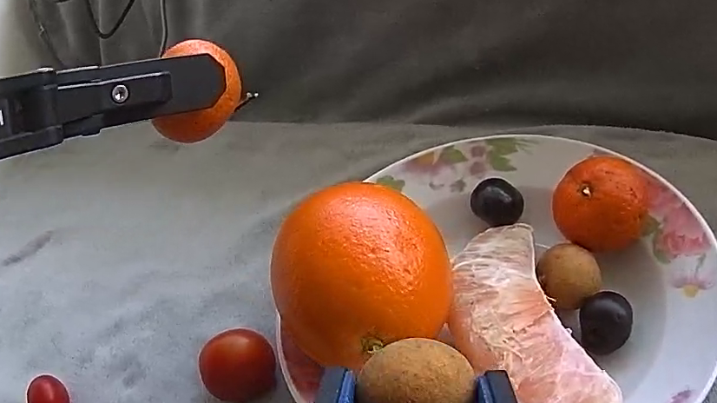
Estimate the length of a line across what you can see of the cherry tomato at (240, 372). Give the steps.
Actual span ≈ 3.0 cm
Opposite edges: (221, 332), (253, 398)
Span in the image = √((253 − 221)² + (398 − 332)²) = 73 px
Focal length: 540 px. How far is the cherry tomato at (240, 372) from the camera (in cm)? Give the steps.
Depth = focal length × actual span ÷ span in the image = 540 × 3.0 ÷ 73 = 22.2 cm
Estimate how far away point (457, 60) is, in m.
0.327
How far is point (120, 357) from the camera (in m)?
0.245
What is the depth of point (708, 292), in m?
0.176
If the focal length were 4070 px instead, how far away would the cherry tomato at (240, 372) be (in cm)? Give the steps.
Depth = focal length × actual span ÷ span in the image = 4070 × 3.0 ÷ 73 = 167.3 cm
